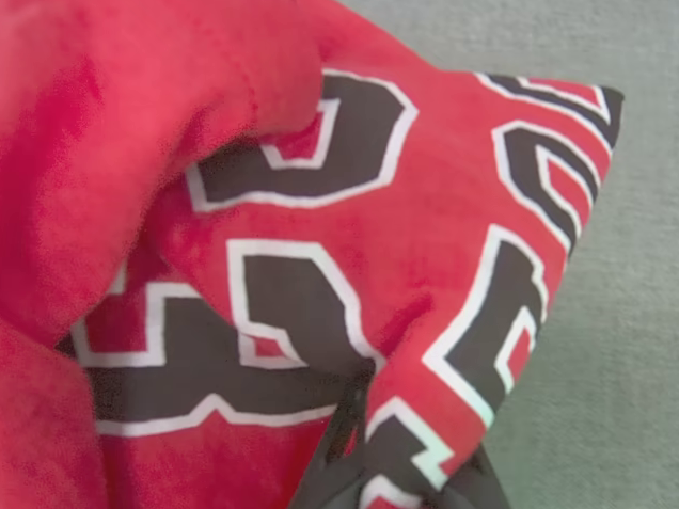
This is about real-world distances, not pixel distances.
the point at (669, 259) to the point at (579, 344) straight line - 4.2 centimeters
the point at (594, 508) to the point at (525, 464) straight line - 2.3 centimeters
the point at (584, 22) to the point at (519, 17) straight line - 2.3 centimeters
